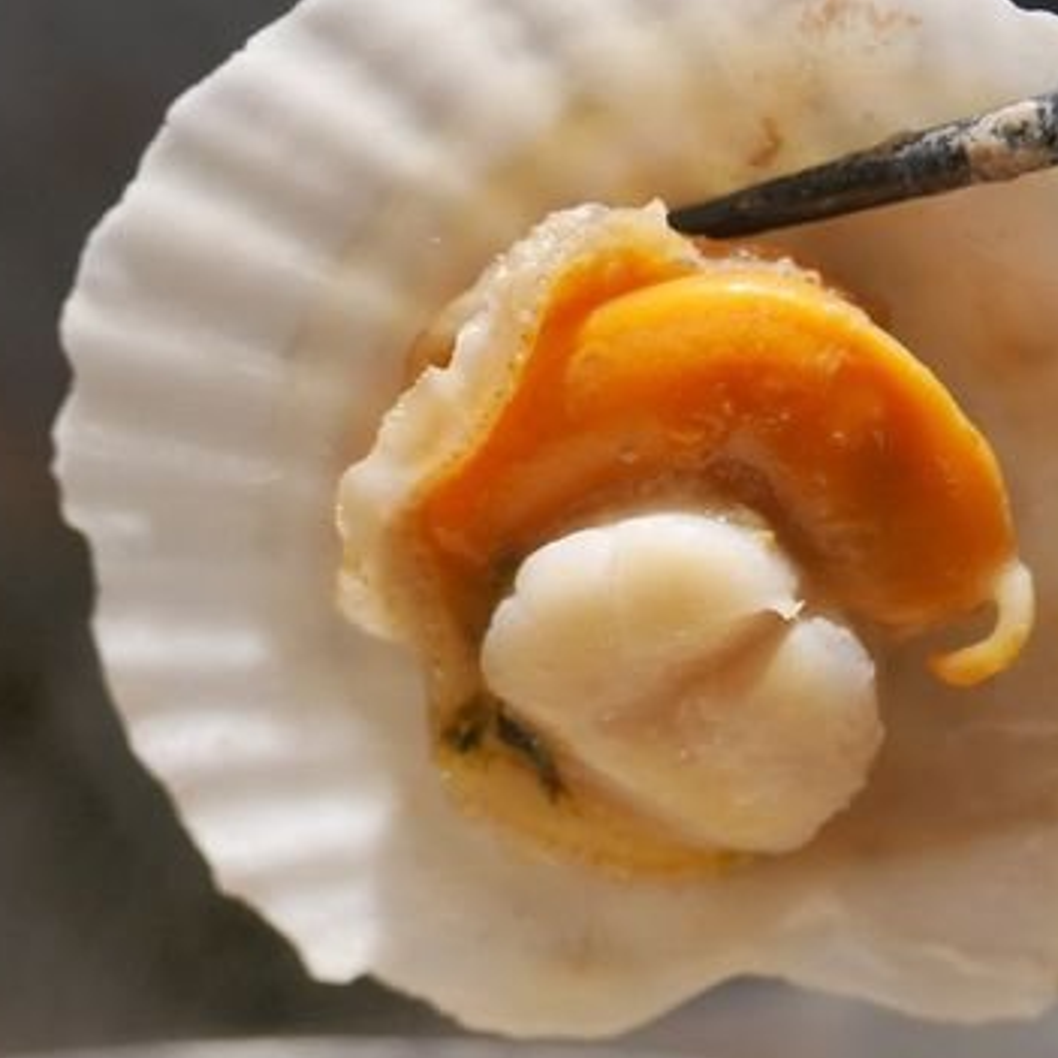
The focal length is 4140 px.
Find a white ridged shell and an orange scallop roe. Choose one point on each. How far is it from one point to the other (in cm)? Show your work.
White ridged shell: at (411, 212), depth ≈ 22.7 cm
Orange scallop roe: at (743, 444), depth ≈ 22.0 cm
Gap across the image ≈ 2.2 cm
Depth gap = 22.7 - 22.0 = 0.7 cm
Distance = √(gap across the image² + depth gap²) = √(2.2² + 0.7²) = 2.3 cm
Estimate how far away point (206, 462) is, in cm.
23.0
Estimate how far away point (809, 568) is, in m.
0.224
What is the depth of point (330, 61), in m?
0.223
